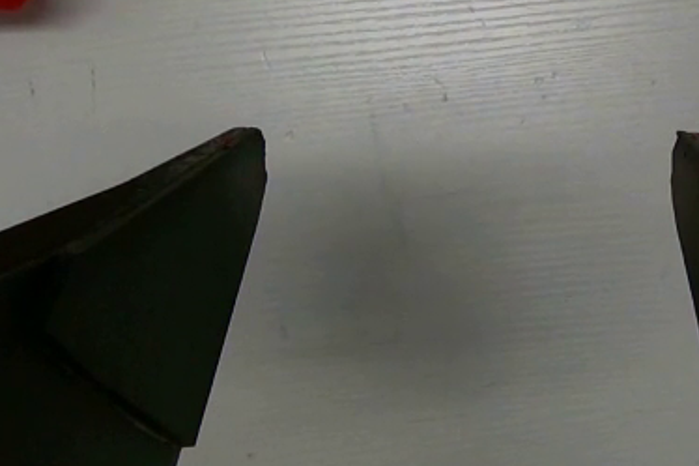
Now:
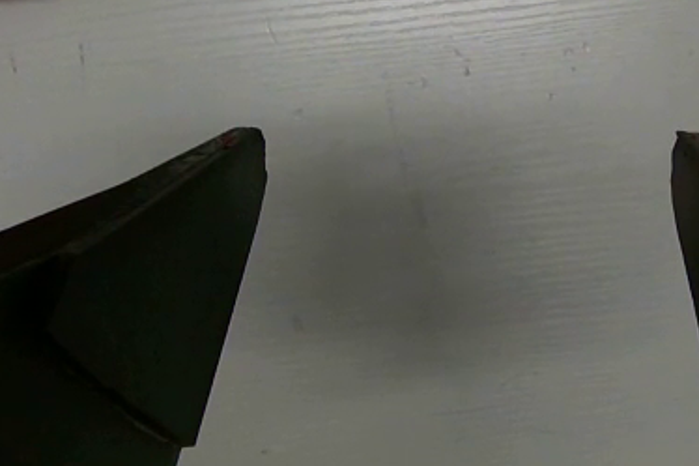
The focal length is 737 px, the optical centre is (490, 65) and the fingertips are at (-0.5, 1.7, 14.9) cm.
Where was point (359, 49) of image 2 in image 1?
[346, 76]
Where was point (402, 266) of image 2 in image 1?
[387, 280]
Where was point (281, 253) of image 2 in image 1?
[273, 264]
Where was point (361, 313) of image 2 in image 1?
[348, 325]
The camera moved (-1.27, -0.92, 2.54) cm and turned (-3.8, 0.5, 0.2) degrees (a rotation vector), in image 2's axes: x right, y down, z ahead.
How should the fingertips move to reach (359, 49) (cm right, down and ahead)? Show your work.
Match in image 1: (346, 76)
Lens distortion: small
With the camera's turn undone = (346, 76) rotated by (3.8, -0.5, -0.2) degrees = (339, 28)
Disparity in y = 28 - 49 = -21 px
Pixels from centre = 28 - 65 = -37 px
Depth = (focal length * move down - pixels from centre * move ahead) / disparity = (737 * (-0.92) - (-37) * 2.54) / (-21) = (-678.04 - (-93.98)) / (-21) = -584.06 / (-21) = 27.8 cm
Right of the camera = (x - centre x) * depth / focal length = (359 - 490) * 27.8 / 737 = -4.9 cm
Down from the camera = (y - centre y) * depth / focal length = (49 - 65) * 27.8 / 737 = -0.6 cm
Offset = (right, down, depth) - fingertips = (-4.9, -0.6, 27.8) - (-0.5, 1.7, 14.9) = (-4.4, -2.3, 12.9) cm
Would closing now pinch that exact spot? no
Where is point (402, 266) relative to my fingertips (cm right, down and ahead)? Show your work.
Match in image 1: (387, 280)
Lens distortion: small
With the camera's turn undone = (387, 280) rotated by (3.8, -0.5, -0.2) degrees = (383, 228)
Disparity in y = 228 - 266 = -38 px
Pixels from centre = 228 - 65 = 163 px
Depth = (focal length * move down - pixels from centre * move ahead) / disparity = (737 * (-0.92) - 163 * 2.54) / (-38) = (-678.04 - 414.02) / (-38) = -1092.06 / (-38) = 28.7 cm
Right of the camera = (x - centre x) * depth / focal length = (402 - 490) * 28.7 / 737 = -3.4 cm
Down from the camera = (y - centre y) * depth / focal length = (266 - 65) * 28.7 / 737 = 7.8 cm
Offset = (right, down, depth) - fingertips = (-3.4, 7.8, 28.7) - (-0.5, 1.7, 14.9) = (-2.9, 6.1, 13.8) cm
Would closing now pinch that exact spot? no
